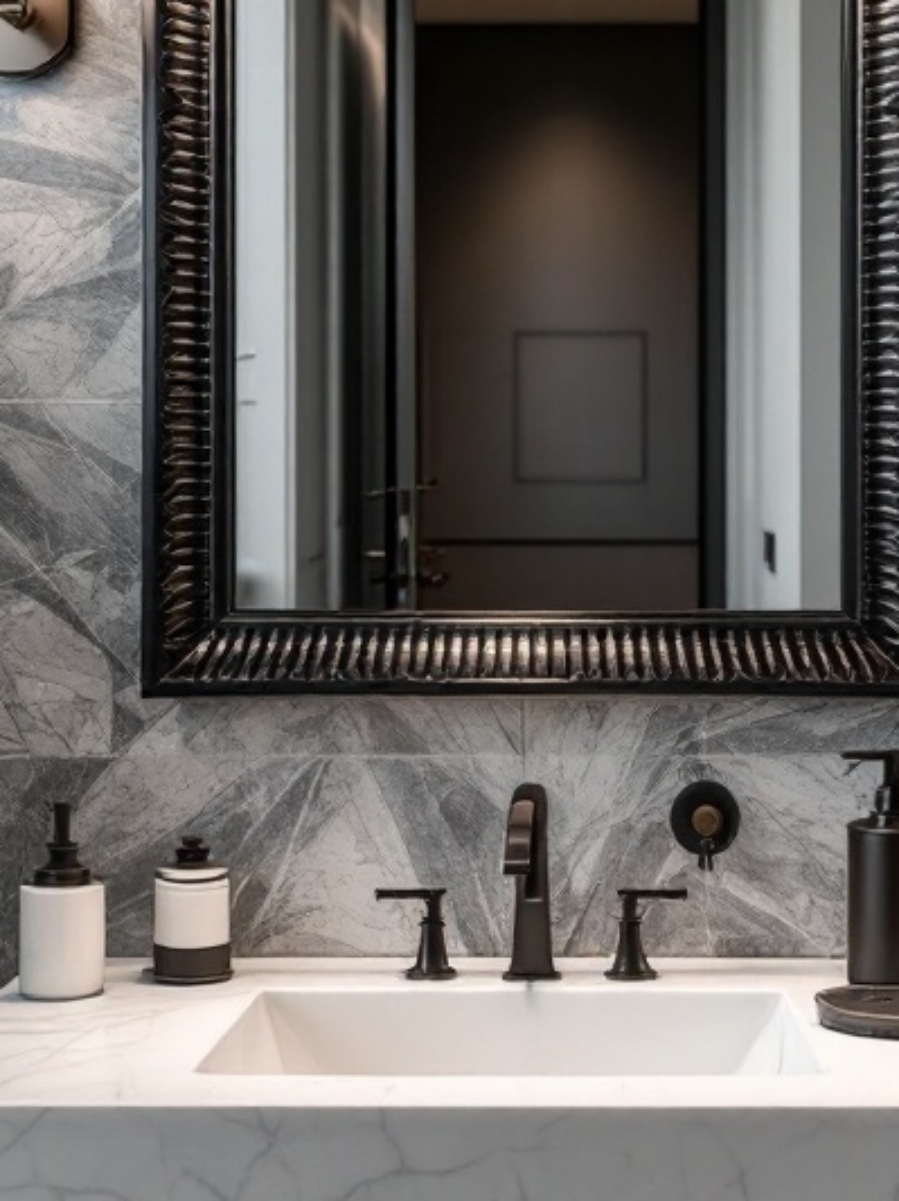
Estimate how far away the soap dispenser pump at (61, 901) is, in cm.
162.6
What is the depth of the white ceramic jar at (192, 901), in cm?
166.5
